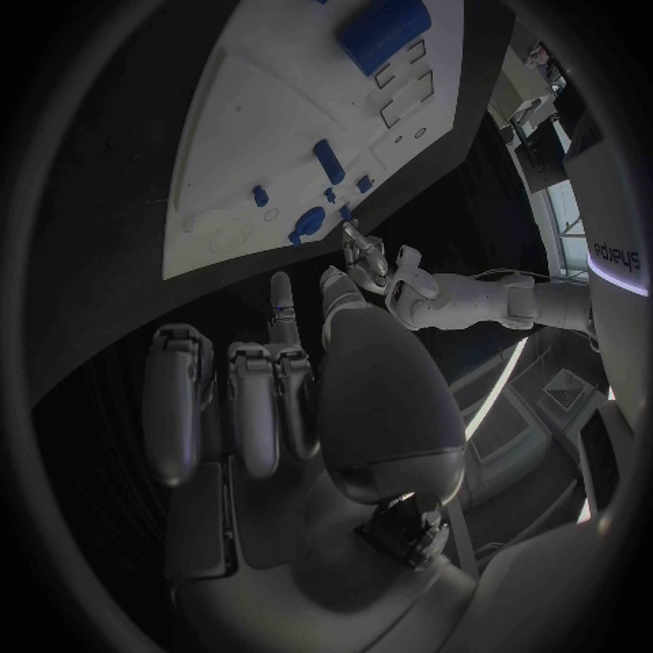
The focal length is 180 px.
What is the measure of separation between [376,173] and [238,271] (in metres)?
0.303

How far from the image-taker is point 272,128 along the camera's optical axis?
0.105 meters

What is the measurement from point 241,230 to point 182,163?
13.0cm

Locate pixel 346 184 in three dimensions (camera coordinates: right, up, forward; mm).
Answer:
(38, 184, 260)

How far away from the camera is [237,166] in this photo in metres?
0.117

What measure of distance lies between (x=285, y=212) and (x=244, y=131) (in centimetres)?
16.2

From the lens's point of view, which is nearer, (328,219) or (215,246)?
(215,246)

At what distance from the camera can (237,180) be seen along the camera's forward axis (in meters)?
0.130

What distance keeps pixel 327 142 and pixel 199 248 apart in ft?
0.582

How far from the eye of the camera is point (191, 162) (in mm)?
86

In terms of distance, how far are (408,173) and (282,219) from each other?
35.0cm

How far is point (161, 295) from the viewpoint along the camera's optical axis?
20.8cm

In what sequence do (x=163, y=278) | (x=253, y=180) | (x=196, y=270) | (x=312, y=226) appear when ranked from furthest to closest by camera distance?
(x=312, y=226), (x=196, y=270), (x=163, y=278), (x=253, y=180)

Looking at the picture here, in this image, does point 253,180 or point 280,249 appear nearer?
point 253,180

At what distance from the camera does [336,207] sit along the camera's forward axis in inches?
13.54

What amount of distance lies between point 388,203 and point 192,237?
1.846 ft

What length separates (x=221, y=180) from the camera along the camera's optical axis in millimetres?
117

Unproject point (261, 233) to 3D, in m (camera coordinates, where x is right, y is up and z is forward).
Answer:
(-0.095, 0.117, 0.263)

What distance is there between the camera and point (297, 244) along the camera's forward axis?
1.113ft

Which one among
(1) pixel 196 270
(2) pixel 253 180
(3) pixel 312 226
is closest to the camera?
(2) pixel 253 180

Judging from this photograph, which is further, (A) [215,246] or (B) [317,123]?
(A) [215,246]

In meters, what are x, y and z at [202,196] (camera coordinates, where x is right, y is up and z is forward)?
(-0.100, 0.086, 0.117)

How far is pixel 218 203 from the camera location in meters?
0.136
